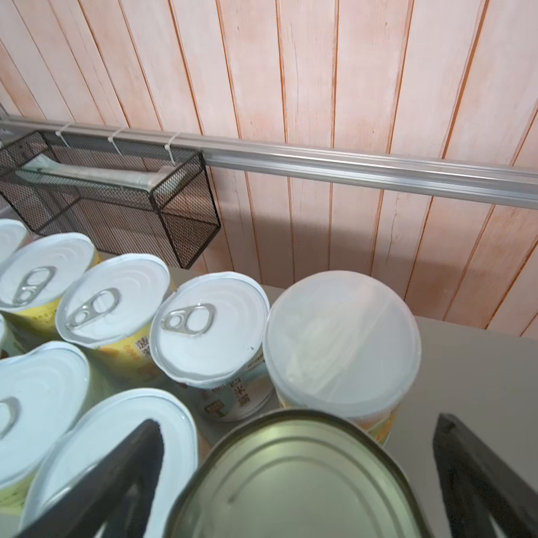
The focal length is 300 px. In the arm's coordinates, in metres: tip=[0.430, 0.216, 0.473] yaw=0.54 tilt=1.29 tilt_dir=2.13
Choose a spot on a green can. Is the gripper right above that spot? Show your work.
Green can: at (297, 475)
Going straight down, the gripper lands at: (289, 438)
Gap right in the image ≈ 0.002 m
Gap up in the image ≈ -0.010 m
Image right, in the arm's axes = (cos(yaw), sin(yaw)) = (cos(0.54), sin(0.54)) = (0.858, 0.514)
Image up, in the arm's axes = (-sin(yaw), cos(yaw)) = (-0.514, 0.858)
Move = gap right × image right + gap up × image up = 0.002 × (0.858, 0.514) + (-0.010) × (-0.514, 0.858) = (0.007, -0.008) m
New position = tip + move = (0.430, 0.216) + (0.007, -0.008) = (0.437, 0.208) m
Distance to move = √(0.007² + (-0.008)²) = 0.011 m
Lined up (within 0.02 m)? 0.011 < 0.02, so yes
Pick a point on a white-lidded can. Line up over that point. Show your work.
White-lidded can: at (207, 333)
Going straight down, the gripper lands at: (289, 438)
Gap right in the image ≈ -0.053 m
Gap up in the image ≈ 0.073 m
Image right, in the arm's axes = (cos(yaw), sin(yaw)) = (cos(0.54), sin(0.54)) = (0.858, 0.514)
Image up, in the arm's axes = (-sin(yaw), cos(yaw)) = (-0.514, 0.858)
Move = gap right × image right + gap up × image up = -0.053 × (0.858, 0.514) + 0.073 × (-0.514, 0.858) = (-0.083, 0.035) m
New position = tip + move = (0.430, 0.216) + (-0.083, 0.035) = (0.347, 0.251) m
Distance to move = √((-0.083)² + 0.035²) = 0.090 m
Lined up before moving (within 0.02 m)? 0.090 ≥ 0.02, so no
